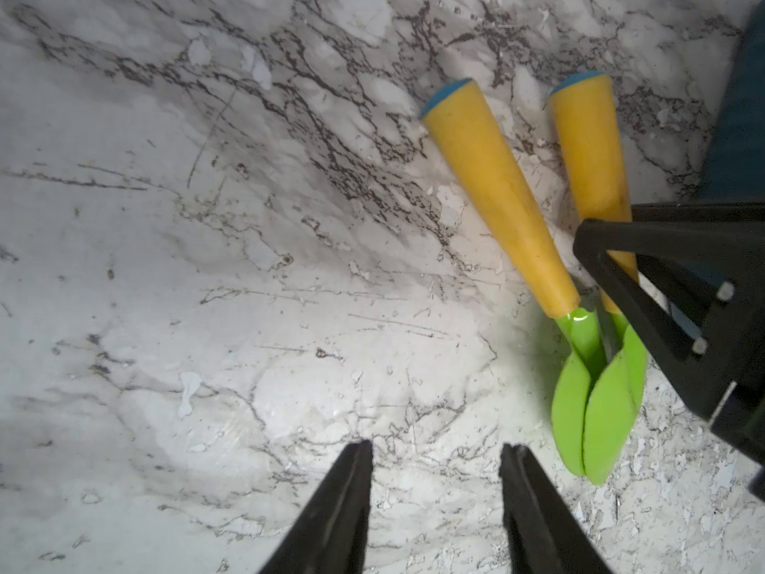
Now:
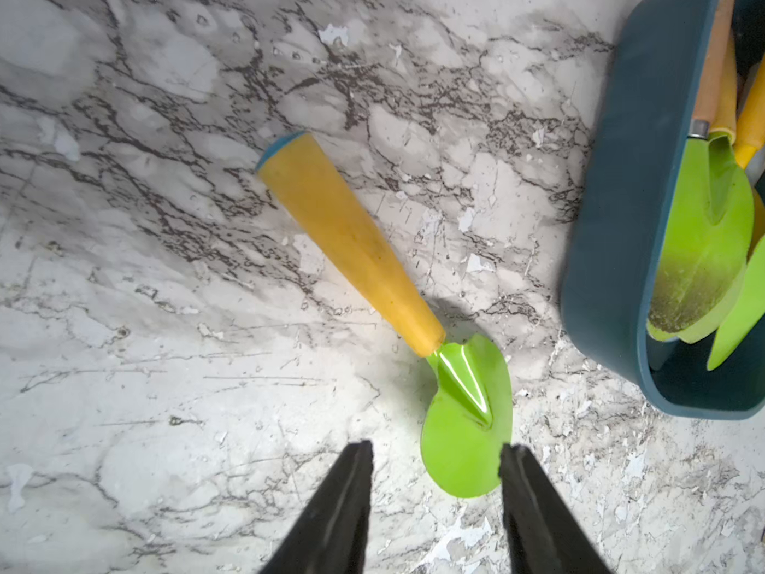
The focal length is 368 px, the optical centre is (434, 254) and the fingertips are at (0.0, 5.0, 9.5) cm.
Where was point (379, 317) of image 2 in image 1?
[505, 278]
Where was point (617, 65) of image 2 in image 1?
[745, 51]
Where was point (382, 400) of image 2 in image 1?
[498, 364]
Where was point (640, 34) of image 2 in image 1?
out of view
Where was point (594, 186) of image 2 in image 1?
[713, 172]
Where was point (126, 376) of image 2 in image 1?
[285, 302]
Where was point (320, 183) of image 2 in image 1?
[483, 131]
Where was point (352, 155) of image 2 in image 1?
[496, 113]
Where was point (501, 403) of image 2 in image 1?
[631, 381]
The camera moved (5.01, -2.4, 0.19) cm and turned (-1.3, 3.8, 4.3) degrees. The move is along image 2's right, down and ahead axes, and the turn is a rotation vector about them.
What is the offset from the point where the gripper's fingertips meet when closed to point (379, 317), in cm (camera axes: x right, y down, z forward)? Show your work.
In image 1: (505, 278)
Lens distortion: small
With the camera's turn undone = (505, 278) rotated by (1.3, -3.8, -4.3) degrees = (481, 265)
Parallax in x = 481 - 379 = 102 px
Pixels from centre = 481 - 434 = 47 px
Depth = (focal length · move right - pixels from centre · move ahead) / parallax = (368 · 5.01 - 47 · 0.19) / 102 = (1843.68 - 8.93) / 102 = 1834.75 / 102 = 18.0 cm
Right of the camera ≈ -2.6 cm
Down from the camera ≈ 2.9 cm
Offset = (right, down, depth) - fingertips = (-2.6, 2.9, 18.0) - (0.0, 5.0, 9.5) = (-2.6, -2.1, 8.5) cm
Between the fingers? no
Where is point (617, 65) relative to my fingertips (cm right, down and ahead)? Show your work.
In image 1: (745, 51)
Lens distortion: small
With the camera's turn undone = (745, 51) rotated by (1.3, -3.8, -4.3) degrees = (694, 29)
Parallax in x = 694 - 617 = 77 px
Pixels from centre = 694 - 434 = 260 px
Depth = (focal length · move right - pixels from centre · move ahead) / parallax = (368 · 5.01 - 260 · 0.19) / 77 = (1843.68 - 49.4) / 77 = 1794.28 / 77 = 23.3 cm
Right of the camera ≈ 11.6 cm
Down from the camera ≈ -11.1 cm
Offset = (right, down, depth) - fingertips = (11.6, -11.1, 23.3) - (0.0, 5.0, 9.5) = (11.6, -16.1, 13.8) cm
Between the fingers? no
